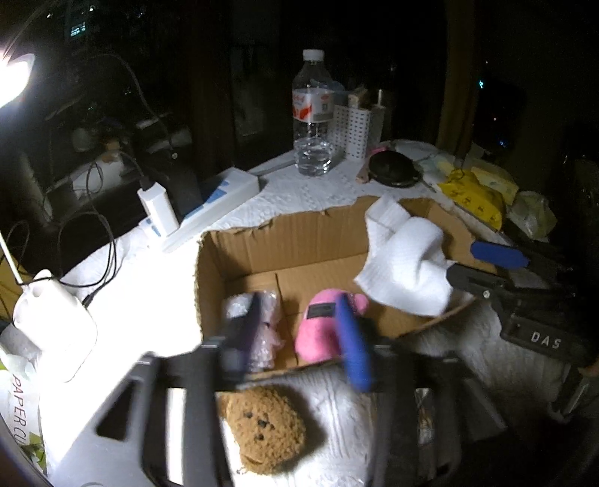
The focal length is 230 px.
Query: How far into the scene is point column 277, row 211, counting from the camera?
A. 0.323 m
B. 0.578 m
Result: A. 0.323 m
Query: Estimate depth: point column 278, row 284.
A. 0.230 m
B. 0.333 m
Result: A. 0.230 m
Query: Say the depth of point column 390, row 347.
A. 0.037 m
B. 0.074 m
C. 0.018 m
D. 0.148 m
Result: B. 0.074 m
Query: Camera-wise, point column 452, row 292 or point column 123, row 339, which is closer?
A. point column 452, row 292
B. point column 123, row 339
Result: A. point column 452, row 292
Query: How much distance separates the camera from point column 424, row 296?
A. 0.164 m
B. 0.053 m
C. 0.030 m
D. 0.093 m
Result: A. 0.164 m
Query: I'd like the distance from the camera to point column 372, row 114.
A. 1.162 m
B. 0.214 m
C. 0.661 m
D. 0.376 m
Result: D. 0.376 m
Query: I'm wondering how far point column 372, row 114 is from point column 452, row 292.
A. 0.790 m
B. 0.365 m
C. 0.537 m
D. 1.162 m
Result: B. 0.365 m
